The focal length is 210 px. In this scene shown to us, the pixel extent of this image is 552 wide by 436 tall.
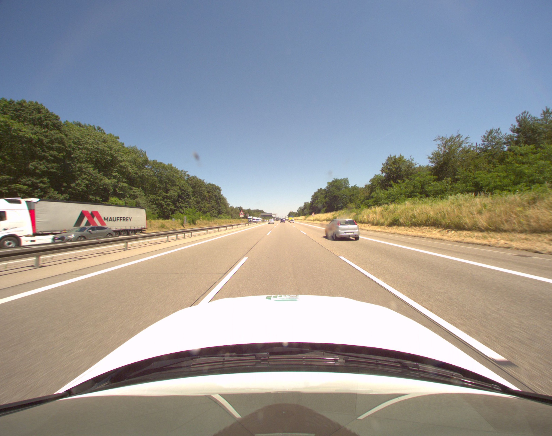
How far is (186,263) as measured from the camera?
23.8 feet

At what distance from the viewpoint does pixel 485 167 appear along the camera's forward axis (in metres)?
29.8

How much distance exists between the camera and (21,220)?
1595 centimetres

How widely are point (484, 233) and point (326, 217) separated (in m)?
48.9

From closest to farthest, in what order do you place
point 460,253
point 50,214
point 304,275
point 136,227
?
1. point 304,275
2. point 460,253
3. point 50,214
4. point 136,227

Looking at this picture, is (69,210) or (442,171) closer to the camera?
(69,210)

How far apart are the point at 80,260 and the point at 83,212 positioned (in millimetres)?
17519

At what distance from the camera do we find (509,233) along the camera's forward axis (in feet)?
35.2

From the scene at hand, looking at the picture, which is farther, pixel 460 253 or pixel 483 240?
pixel 483 240

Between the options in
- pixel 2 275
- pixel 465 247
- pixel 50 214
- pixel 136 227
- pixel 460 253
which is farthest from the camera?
pixel 136 227

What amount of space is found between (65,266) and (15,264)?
3103mm

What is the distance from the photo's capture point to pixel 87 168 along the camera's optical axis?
45.0 metres

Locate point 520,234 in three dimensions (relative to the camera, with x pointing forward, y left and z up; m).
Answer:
(10.09, -11.73, -0.87)

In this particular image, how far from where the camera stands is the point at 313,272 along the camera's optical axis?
18.8ft

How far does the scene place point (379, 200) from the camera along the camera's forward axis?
45.6 meters

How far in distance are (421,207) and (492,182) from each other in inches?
562

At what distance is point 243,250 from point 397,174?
55671 mm

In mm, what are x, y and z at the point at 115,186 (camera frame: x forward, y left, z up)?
(50348, 39948, 7384)

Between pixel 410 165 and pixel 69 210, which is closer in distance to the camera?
pixel 69 210

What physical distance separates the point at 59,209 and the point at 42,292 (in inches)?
810

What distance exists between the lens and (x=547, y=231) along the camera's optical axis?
9421 mm

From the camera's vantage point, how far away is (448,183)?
34365 millimetres

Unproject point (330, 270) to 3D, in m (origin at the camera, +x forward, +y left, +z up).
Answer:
(5.87, -1.45, -1.52)
